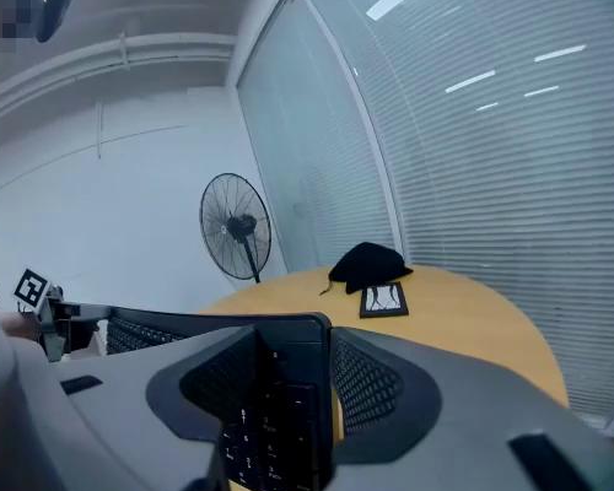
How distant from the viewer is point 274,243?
1.60 metres

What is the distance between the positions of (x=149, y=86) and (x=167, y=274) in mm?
1876

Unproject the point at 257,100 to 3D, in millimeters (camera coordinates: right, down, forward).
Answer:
(-382, -1137, 1176)

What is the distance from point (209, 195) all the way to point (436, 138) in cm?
133.8

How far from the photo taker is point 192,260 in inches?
55.63

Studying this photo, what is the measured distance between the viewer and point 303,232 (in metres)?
1.28

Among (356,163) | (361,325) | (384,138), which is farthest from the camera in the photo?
(356,163)

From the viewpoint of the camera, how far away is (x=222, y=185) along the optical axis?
119.1cm

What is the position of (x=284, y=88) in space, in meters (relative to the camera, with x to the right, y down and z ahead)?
(-0.133, -0.971, 0.923)

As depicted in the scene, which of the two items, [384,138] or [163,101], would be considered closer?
[384,138]

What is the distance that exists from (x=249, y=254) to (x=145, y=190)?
1059 millimetres

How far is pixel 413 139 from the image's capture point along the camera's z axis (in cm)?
54.6

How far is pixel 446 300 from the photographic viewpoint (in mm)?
385

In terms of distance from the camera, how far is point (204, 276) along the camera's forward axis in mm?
1469

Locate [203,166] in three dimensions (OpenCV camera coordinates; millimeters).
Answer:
(-936, -709, 1443)

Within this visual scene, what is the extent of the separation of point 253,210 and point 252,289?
0.63 meters

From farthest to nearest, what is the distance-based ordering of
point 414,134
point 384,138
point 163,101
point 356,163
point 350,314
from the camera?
point 163,101
point 356,163
point 384,138
point 414,134
point 350,314

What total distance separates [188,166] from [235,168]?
1.406 ft

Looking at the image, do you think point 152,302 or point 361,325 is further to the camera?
point 152,302

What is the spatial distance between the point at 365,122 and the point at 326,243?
69.8 centimetres

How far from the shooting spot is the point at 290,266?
1.62 metres

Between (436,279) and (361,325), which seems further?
(436,279)

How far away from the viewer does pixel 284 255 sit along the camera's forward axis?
1.64m
